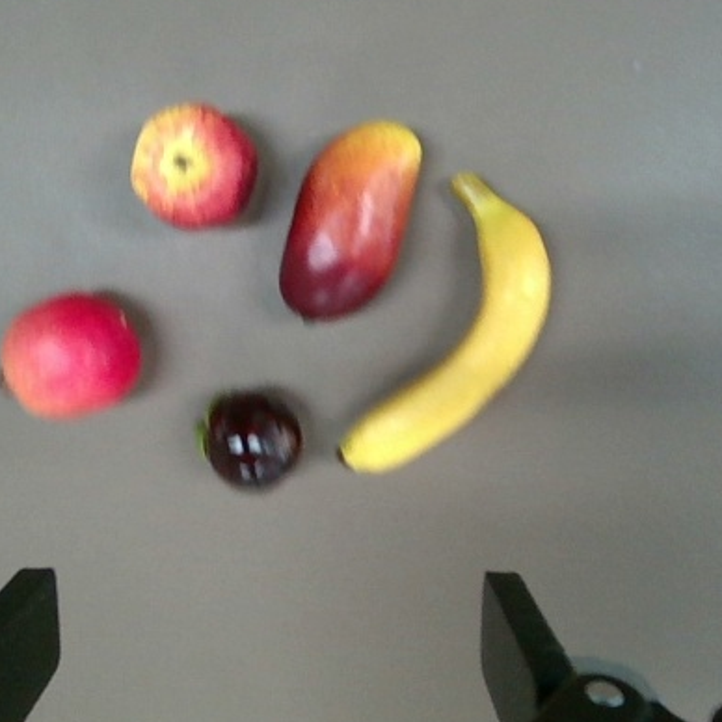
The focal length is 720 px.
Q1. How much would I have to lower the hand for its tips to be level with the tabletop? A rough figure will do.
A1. 30 cm

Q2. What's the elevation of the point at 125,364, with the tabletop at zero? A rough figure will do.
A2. 4 cm

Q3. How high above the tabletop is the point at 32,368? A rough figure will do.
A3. 7 cm

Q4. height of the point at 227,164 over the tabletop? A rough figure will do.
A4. 6 cm

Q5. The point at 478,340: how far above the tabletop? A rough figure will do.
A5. 3 cm

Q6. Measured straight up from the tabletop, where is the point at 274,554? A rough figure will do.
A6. 0 cm

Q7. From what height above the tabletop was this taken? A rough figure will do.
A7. 46 cm

